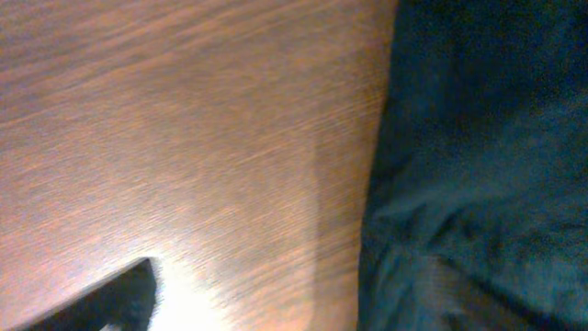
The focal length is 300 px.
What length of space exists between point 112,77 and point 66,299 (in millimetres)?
144

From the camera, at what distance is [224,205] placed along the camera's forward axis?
18.6cm

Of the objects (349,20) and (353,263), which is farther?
(353,263)

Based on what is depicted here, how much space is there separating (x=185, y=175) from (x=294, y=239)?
8.1cm

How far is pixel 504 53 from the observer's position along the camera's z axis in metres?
0.173

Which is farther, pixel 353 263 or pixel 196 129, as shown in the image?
pixel 353 263

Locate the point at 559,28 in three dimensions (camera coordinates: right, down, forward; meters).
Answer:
(0.153, -0.080, 0.171)

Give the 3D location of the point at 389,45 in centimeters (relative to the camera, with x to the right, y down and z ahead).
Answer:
(5.5, -7.0, 17.4)

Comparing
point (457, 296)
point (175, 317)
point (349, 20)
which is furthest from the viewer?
point (175, 317)

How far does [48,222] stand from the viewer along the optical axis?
176 mm

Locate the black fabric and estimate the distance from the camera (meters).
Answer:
(478, 165), 0.180 meters

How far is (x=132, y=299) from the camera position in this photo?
0.254ft

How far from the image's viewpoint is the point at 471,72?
0.173m

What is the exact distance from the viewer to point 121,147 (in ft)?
0.559

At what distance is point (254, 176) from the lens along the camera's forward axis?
0.605 feet

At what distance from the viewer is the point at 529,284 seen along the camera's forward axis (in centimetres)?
21.9

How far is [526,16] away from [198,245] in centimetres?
23.9

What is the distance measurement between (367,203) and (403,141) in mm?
45
